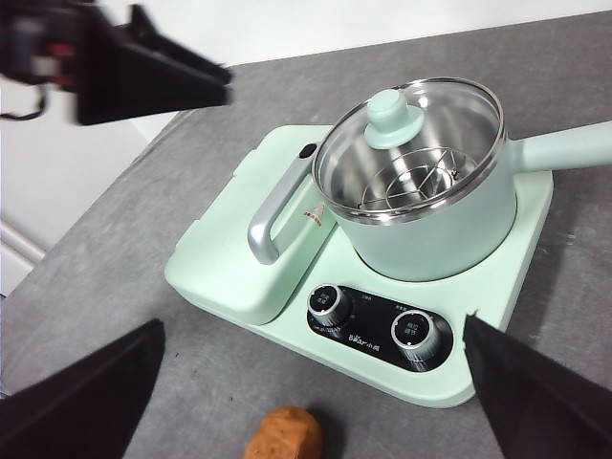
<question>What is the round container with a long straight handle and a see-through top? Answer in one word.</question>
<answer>Pot</answer>
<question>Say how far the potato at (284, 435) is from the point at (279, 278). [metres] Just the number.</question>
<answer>0.132</answer>
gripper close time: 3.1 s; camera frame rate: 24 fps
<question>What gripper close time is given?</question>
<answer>The gripper close time given is 3.1 s.</answer>
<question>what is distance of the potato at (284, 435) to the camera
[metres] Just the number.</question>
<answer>0.343</answer>
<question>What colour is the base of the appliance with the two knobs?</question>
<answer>Pale mint green</answer>
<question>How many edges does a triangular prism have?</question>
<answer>Nine edges</answer>
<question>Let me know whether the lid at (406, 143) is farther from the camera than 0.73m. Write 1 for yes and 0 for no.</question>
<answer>0</answer>
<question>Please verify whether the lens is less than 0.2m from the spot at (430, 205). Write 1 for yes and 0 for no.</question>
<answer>0</answer>
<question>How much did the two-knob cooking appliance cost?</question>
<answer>I can't tell its price from the photo.</answer>
